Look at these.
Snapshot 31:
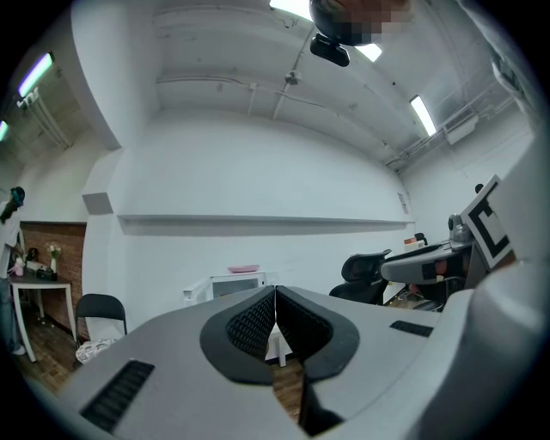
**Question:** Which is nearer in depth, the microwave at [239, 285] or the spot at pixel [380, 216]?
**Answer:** The microwave at [239, 285], I think.

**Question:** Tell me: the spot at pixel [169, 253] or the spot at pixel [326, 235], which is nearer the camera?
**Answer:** It looks like the spot at pixel [169, 253] is nearer.

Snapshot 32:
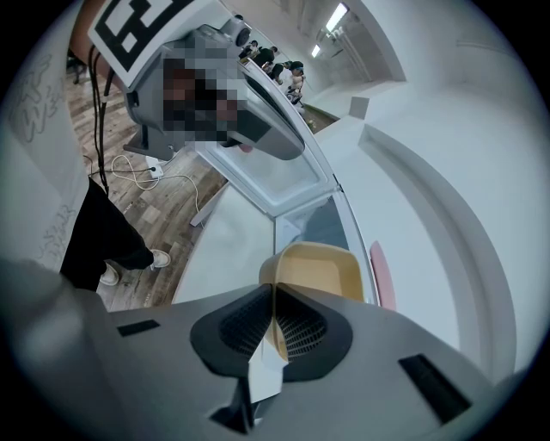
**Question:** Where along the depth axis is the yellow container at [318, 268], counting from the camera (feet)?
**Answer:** Roughly 0.5 ft from the viewpoint.

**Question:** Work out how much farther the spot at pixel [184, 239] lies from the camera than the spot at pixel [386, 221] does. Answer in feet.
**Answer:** Estimated 0.9 ft.

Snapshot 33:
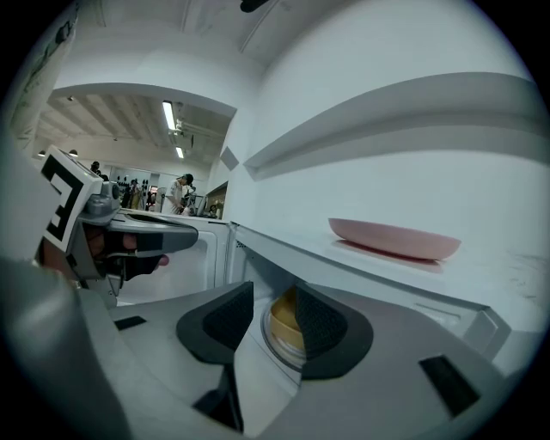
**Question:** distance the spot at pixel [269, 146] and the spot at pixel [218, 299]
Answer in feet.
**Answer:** 3.0 ft or so.

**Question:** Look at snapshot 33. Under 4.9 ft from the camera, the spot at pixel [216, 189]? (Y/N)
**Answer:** N

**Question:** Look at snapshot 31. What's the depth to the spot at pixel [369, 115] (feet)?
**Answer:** I'd estimate 5.4 ft.

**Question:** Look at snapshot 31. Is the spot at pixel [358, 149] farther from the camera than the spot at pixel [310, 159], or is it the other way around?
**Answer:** The spot at pixel [358, 149] is further.

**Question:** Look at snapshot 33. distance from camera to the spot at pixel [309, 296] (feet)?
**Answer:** The camera is 0.3 ft from the spot at pixel [309, 296].

